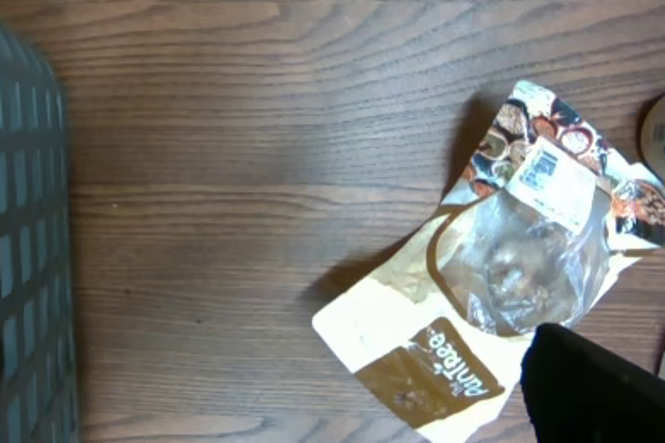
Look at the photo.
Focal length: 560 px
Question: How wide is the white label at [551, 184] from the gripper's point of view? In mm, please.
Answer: About 49 millimetres across.

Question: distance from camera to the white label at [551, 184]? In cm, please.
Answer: The white label at [551, 184] sits about 32.0 centimetres away.

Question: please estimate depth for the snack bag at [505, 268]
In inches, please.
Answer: The camera is 13.2 inches from the snack bag at [505, 268].

